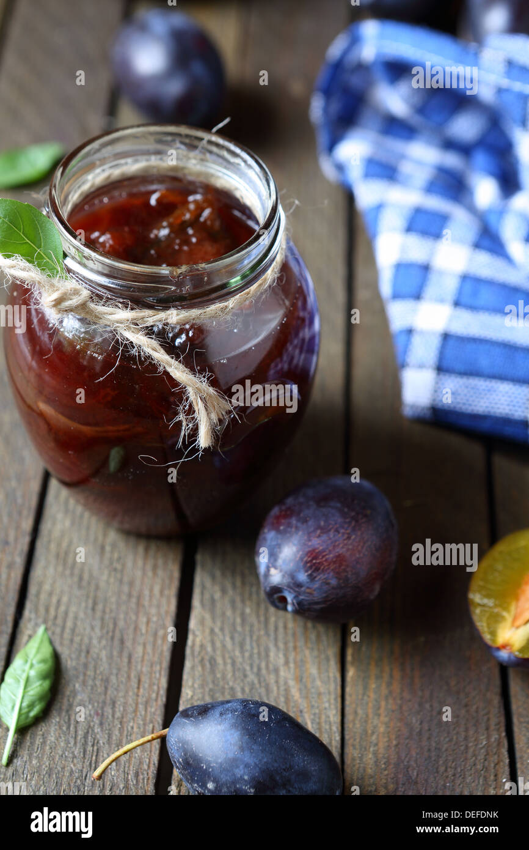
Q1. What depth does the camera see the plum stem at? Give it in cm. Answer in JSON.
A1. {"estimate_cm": 38}

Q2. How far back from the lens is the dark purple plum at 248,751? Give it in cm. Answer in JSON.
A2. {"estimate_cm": 35}

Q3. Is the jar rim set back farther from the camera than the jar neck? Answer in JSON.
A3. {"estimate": false}

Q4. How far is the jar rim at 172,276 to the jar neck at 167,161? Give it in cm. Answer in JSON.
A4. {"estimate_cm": 7}

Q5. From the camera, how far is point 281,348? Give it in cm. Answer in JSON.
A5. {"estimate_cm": 37}

